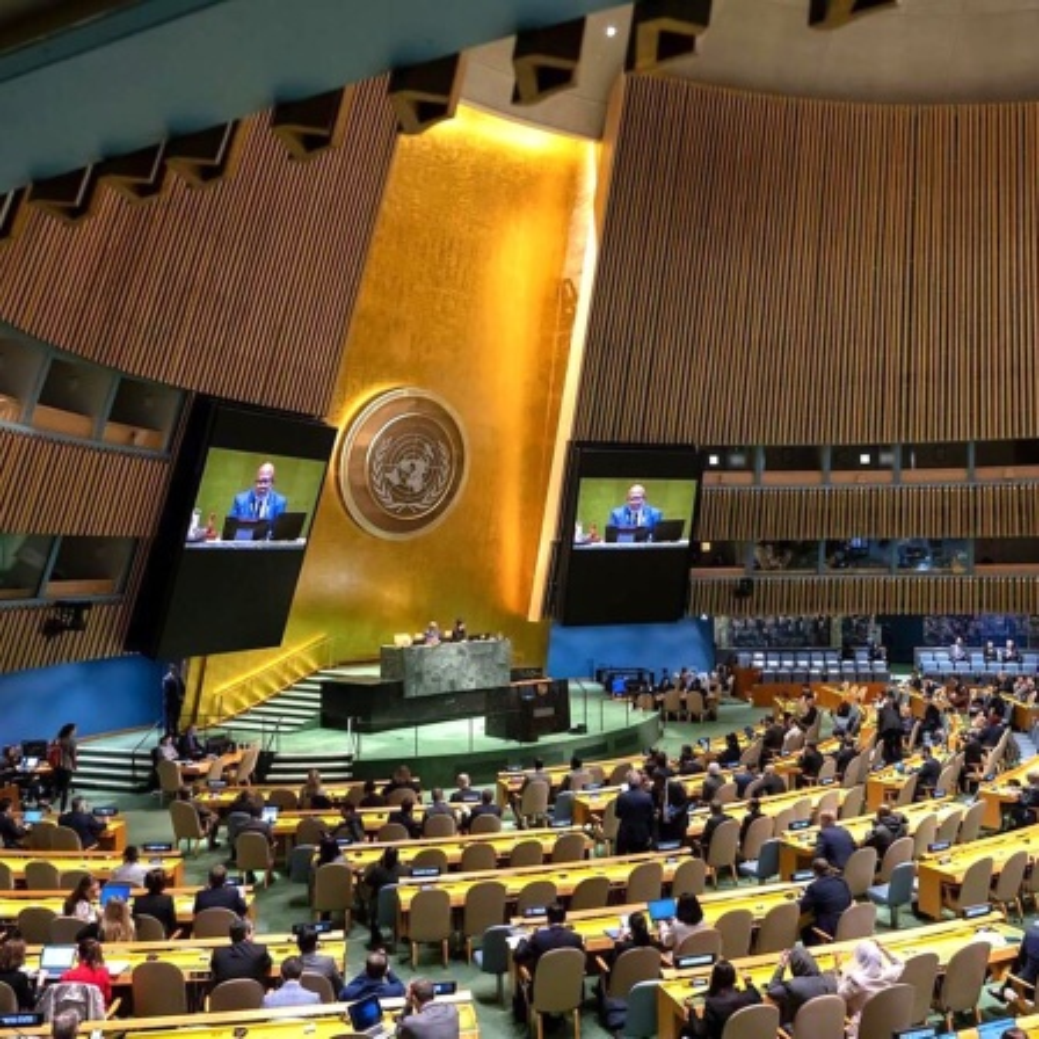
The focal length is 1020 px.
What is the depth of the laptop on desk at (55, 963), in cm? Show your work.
Opposite edges: (40, 959), (75, 959)
Actual size: about 23.3 cm
Size in the image = 75 - 40 = 35 px
Distance = focal length * actual size / size in the image = 1020 * 23.3 / 35 = 679.0 cm
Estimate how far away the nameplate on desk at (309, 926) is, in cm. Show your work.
Opposite edges: (291, 930), (331, 925)
Actual size: about 29.3 cm
Size in the image = sqrt((331 - 291)^2 + (930 - 925)^2) = 40 px
Distance = focal length * actual size / size in the image = 1020 * 29.3 / 40 = 747.1 cm
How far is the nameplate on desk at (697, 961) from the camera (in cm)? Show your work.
Opposite edges: (674, 963), (715, 959)
Actual size: about 28.5 cm
Size in the image = sqrt((715 - 674)^2 + (963 - 959)^2) = 41 px
Distance = focal length * actual size / size in the image = 1020 * 28.5 / 41 = 709.0 cm
